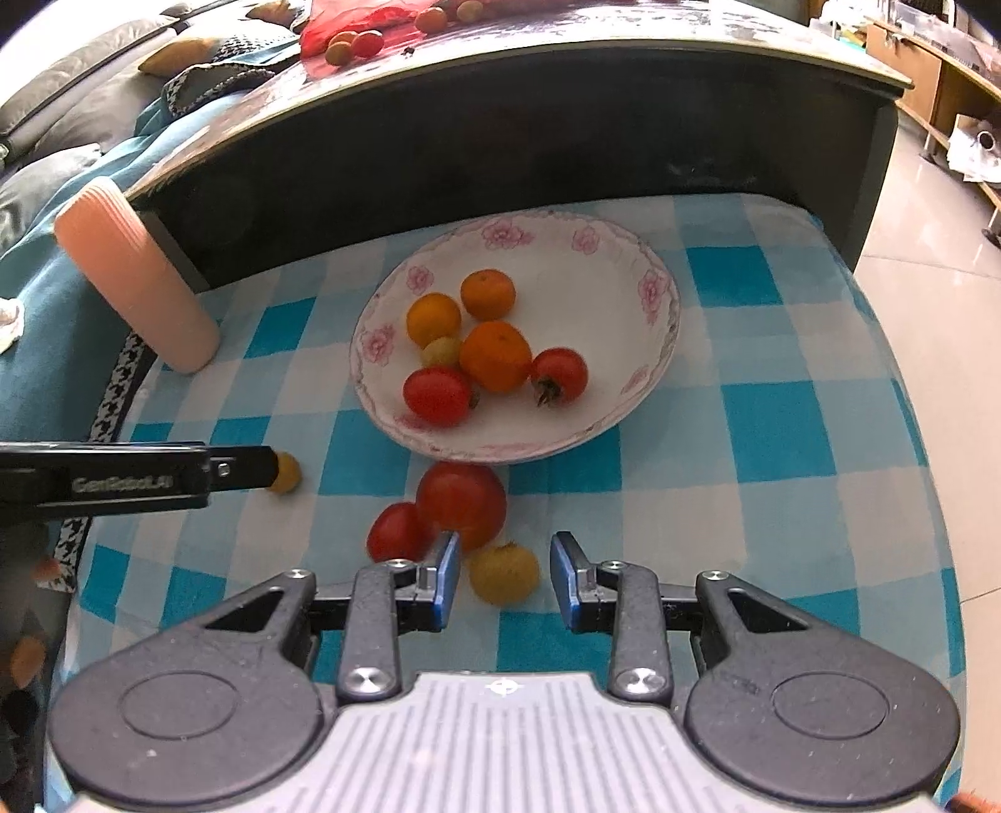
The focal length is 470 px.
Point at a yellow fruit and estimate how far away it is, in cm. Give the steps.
Pixel: (432, 317)
Edge pixels: (406, 327), (459, 308)
Apparent size = sqrt((459 - 406)^2 + (327 - 308)^2) = 56 px
True size ≈ 3.2 cm
Distance = focal length * true size / apparent size = 470 * 3.2 / 56 = 26.9 cm
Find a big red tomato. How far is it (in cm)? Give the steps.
Pixel: (463, 498)
Edge pixels: (425, 473), (502, 528)
Apparent size = sqrt((502 - 425)^2 + (528 - 473)^2) = 95 px
True size ≈ 4.1 cm
Distance = focal length * true size / apparent size = 470 * 4.1 / 95 = 20.3 cm
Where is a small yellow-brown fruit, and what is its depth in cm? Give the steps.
Pixel: (502, 574)
Edge pixels: (470, 583), (538, 566)
Apparent size = sqrt((538 - 470)^2 + (583 - 566)^2) = 70 px
True size ≈ 3.0 cm
Distance = focal length * true size / apparent size = 470 * 3.0 / 70 = 20.1 cm
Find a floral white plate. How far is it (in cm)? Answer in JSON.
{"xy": [595, 292], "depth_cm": 26.6}
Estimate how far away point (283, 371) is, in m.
0.311
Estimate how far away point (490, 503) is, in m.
0.198
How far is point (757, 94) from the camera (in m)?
0.210
